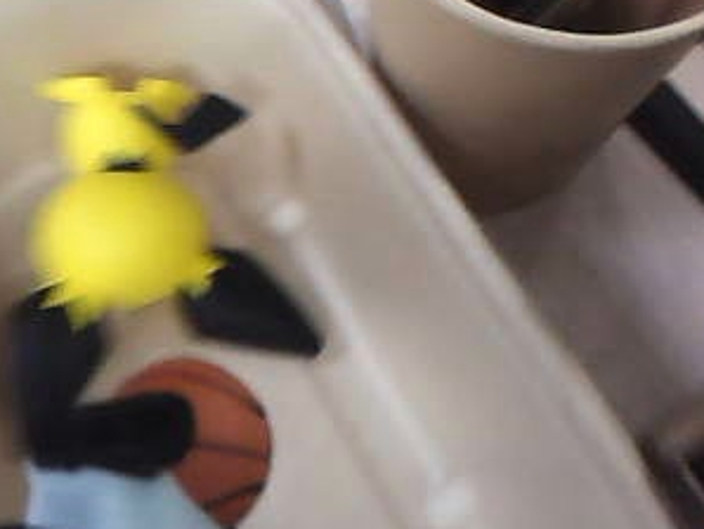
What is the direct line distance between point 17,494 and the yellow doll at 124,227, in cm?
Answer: 5.5 cm
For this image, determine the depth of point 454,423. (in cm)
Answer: 21.5 cm
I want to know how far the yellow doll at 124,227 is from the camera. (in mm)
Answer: 213 mm
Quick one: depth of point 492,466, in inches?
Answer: 8.2 in
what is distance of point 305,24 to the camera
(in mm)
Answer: 211 mm
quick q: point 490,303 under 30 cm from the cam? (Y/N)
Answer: Y
